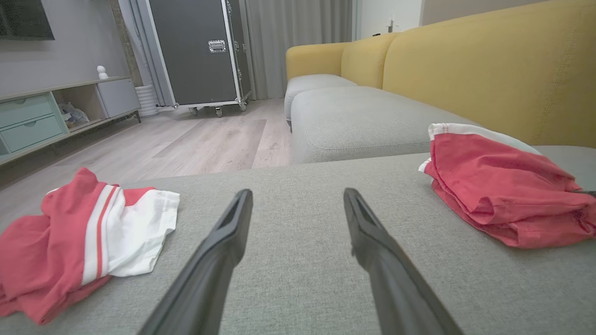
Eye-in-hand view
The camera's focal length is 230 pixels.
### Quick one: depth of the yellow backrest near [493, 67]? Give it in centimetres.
71 cm.

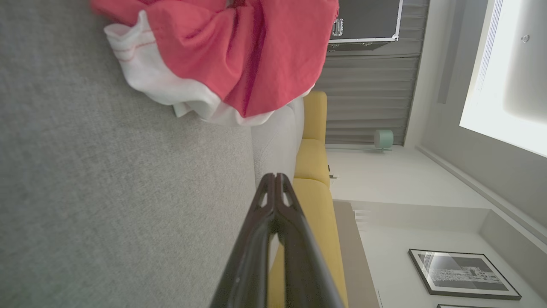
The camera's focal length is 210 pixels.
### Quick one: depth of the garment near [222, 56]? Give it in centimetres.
13 cm.

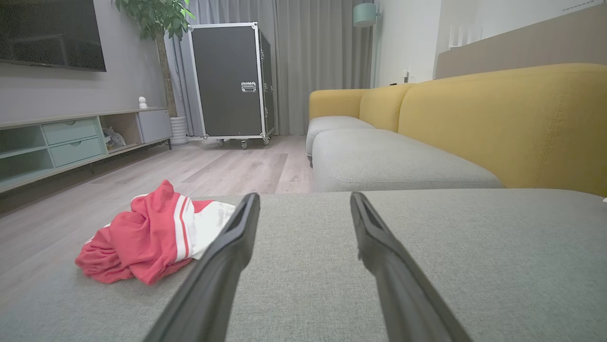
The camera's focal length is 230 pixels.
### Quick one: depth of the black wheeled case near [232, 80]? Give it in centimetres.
246 cm.

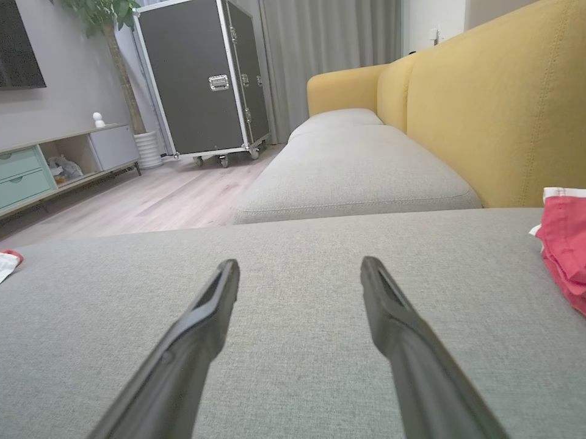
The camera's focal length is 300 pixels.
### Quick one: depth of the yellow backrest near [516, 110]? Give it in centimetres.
55 cm.

